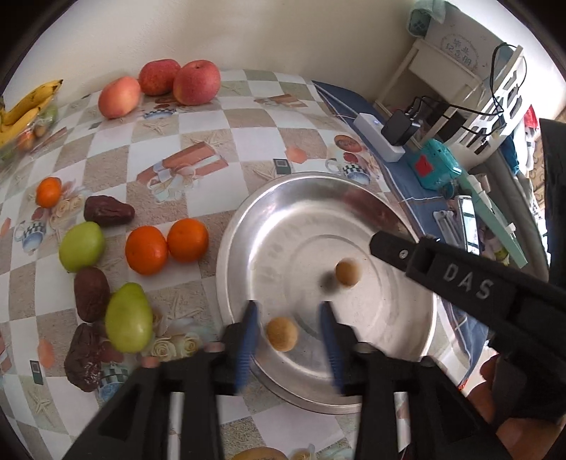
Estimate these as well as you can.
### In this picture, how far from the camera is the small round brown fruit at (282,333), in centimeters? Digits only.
15.6

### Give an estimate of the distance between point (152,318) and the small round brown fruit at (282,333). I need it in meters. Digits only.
0.100

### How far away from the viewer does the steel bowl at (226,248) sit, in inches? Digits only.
6.2

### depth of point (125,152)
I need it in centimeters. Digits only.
19.0

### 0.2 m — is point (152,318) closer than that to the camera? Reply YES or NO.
YES.

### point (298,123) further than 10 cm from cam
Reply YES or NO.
YES.

